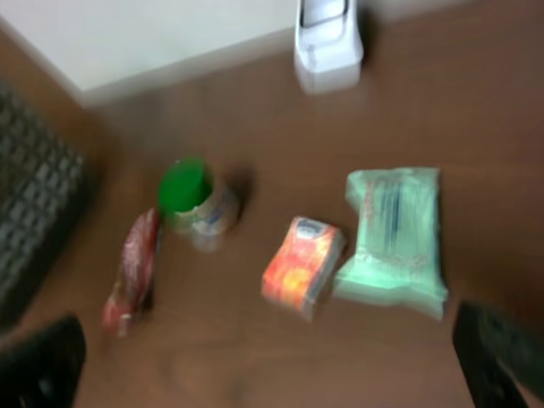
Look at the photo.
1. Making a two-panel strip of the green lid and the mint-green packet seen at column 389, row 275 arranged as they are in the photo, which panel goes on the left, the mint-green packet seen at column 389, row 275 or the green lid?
the green lid
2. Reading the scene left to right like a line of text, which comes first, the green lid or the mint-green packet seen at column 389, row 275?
the green lid
